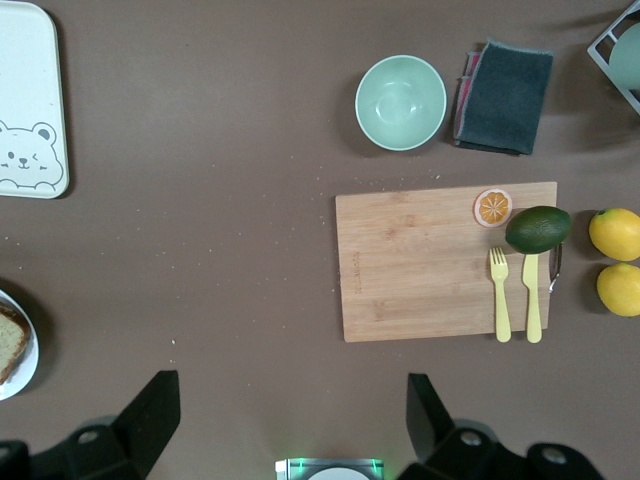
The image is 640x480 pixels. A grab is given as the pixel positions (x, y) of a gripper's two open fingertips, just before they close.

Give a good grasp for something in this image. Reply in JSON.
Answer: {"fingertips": [[519, 257], [548, 199]]}

